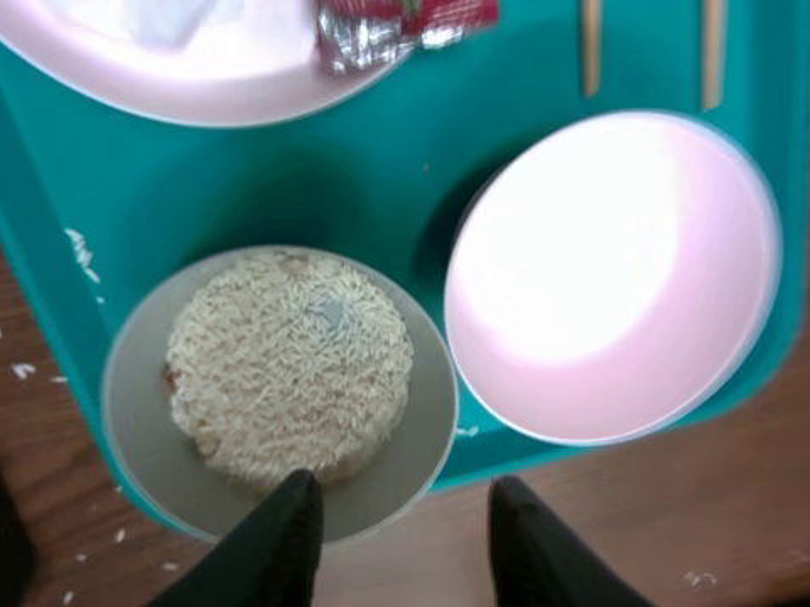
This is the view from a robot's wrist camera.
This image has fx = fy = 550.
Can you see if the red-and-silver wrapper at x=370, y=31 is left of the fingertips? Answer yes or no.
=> yes
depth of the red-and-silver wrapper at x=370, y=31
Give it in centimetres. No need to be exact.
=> 17 cm
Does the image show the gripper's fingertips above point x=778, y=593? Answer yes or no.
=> yes
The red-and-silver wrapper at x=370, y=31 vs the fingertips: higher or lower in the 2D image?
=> higher
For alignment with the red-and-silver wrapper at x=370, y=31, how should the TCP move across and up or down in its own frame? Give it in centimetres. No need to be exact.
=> 1 cm to the left / 7 cm up
